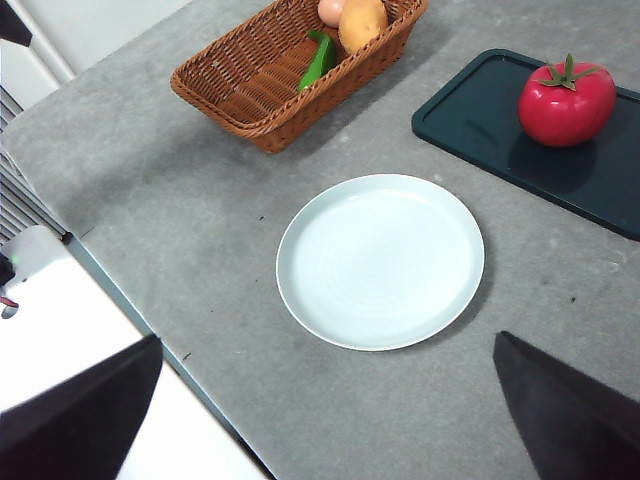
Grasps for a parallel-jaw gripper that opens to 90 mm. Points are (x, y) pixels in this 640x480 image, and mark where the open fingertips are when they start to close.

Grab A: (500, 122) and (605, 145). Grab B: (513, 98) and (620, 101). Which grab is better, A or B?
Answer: B

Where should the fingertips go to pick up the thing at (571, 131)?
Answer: [[513, 98], [620, 109]]

